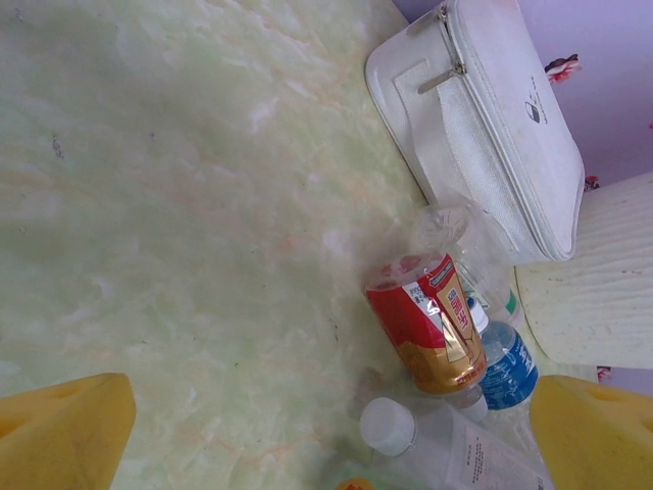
Distance between the red-and-gold labelled bottle @ (429, 327) and the bin @ (596, 296) please
Reply in plain English.
It comes to 28.9 cm.
Range to the spot at pixel (161, 355)? Reply in plain English.
Depth: 19.1 cm.
What distance is the red-and-gold labelled bottle @ (429, 327) from the camera at? Reply in plain English.
The camera is 26.8 cm from the red-and-gold labelled bottle @ (429, 327).
What's the depth of the white cap @ (388, 427) in this frame? Reply in plain English.
It's roughly 23.4 cm from the lens.
Depth estimate for the bin @ (596, 296), please. Reply in plain English.
Roughly 44.1 cm.
What is the true 3D distance from the spot at pixel (636, 314) to the white cap @ (388, 427)? Reply in plain English.
About 34.7 cm.
How far off is the spot at pixel (460, 101) from the spot at pixel (606, 160)? Reply in plain English.
approx 45.4 cm
